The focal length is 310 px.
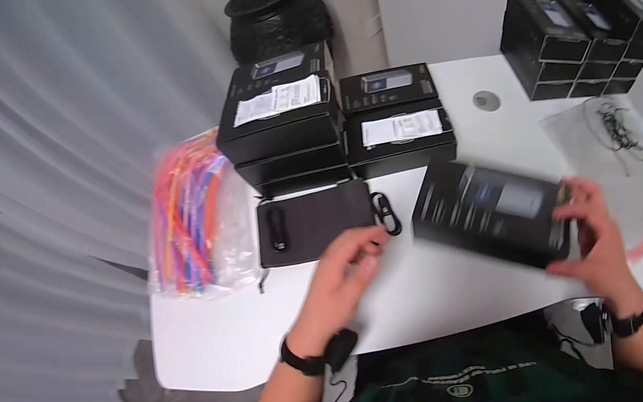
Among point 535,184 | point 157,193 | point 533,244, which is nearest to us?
point 533,244

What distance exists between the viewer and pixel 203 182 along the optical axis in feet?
2.01

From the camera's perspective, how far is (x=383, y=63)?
149.6 cm

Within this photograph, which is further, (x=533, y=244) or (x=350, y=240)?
(x=350, y=240)

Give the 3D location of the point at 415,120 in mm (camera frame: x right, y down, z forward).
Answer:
(154, -139, 496)

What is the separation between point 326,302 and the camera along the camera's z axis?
0.34 metres

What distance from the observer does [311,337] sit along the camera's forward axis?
344 mm

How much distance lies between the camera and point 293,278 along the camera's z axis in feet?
1.71

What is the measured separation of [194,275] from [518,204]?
0.55m

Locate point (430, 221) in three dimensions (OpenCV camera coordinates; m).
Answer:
(0.118, 0.022, 0.323)

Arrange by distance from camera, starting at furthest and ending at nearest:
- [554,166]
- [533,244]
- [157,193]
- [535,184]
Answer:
1. [157,193]
2. [554,166]
3. [535,184]
4. [533,244]

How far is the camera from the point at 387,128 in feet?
1.66

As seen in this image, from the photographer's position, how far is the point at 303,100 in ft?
1.37

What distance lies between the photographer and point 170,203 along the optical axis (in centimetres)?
58.3

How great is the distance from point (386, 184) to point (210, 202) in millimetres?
347

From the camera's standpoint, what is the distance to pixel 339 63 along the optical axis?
1.33 meters

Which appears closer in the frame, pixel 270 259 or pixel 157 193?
pixel 270 259

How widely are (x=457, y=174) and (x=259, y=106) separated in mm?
291

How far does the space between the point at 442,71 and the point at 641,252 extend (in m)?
0.56

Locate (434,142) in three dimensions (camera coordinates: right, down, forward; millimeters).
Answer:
(181, -97, 477)

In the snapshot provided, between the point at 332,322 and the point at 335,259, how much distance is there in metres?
0.07

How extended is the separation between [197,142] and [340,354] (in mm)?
504

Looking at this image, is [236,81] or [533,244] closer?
[533,244]
